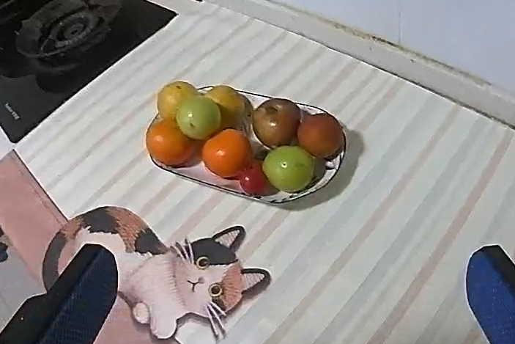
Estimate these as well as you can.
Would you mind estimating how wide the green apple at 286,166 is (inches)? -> About 2.3 inches.
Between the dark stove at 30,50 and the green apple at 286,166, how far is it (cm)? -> About 61.2 centimetres.
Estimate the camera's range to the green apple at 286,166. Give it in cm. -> About 51.2 centimetres.
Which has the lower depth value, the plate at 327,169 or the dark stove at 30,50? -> The plate.
